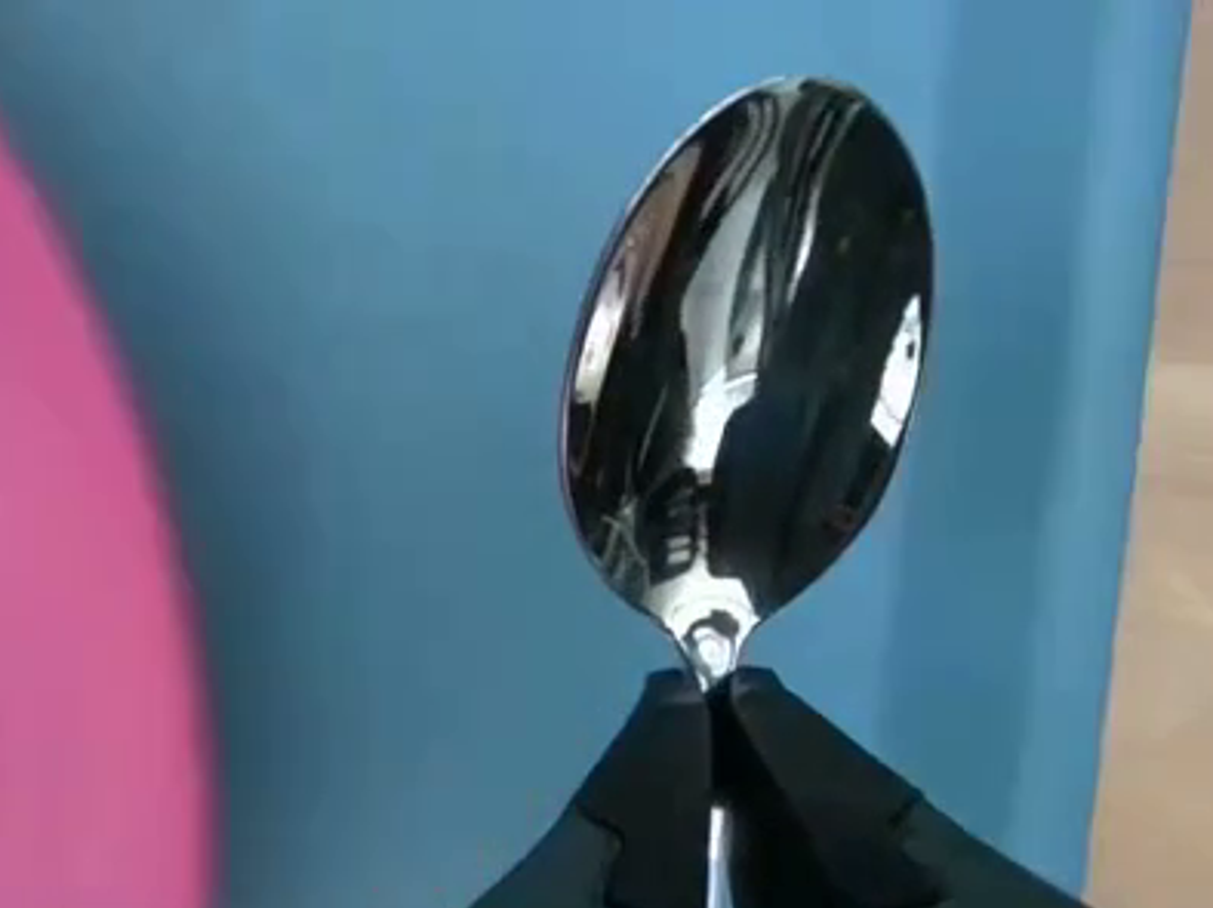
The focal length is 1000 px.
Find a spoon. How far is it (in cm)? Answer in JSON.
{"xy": [749, 340], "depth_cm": 9.7}
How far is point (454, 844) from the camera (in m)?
0.143
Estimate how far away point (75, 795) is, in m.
0.118
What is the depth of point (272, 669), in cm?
13.9
